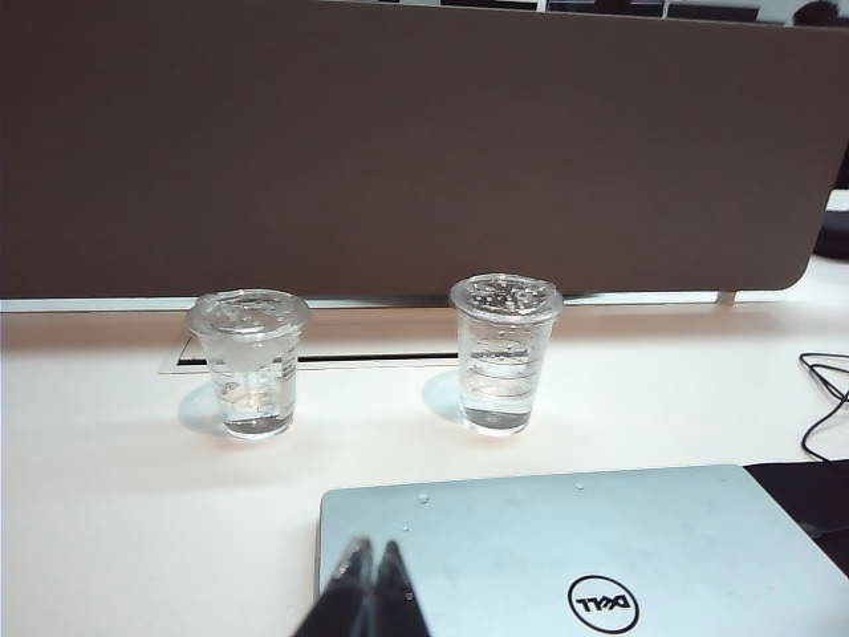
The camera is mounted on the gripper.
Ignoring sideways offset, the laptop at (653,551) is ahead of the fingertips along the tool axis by 21 cm.
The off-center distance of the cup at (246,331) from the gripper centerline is 14 cm to the left.
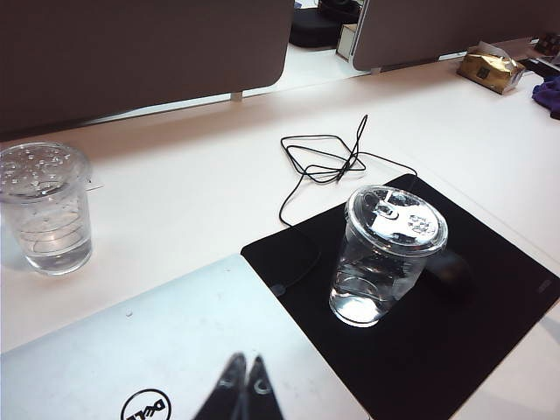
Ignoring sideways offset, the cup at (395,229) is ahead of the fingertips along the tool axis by 24 cm.
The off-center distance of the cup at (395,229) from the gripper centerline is 10 cm to the right.
